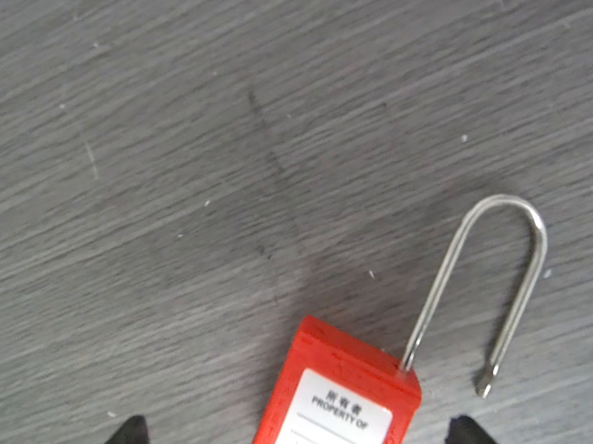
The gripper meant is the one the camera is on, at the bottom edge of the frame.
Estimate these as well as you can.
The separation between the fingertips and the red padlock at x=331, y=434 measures 2 cm.
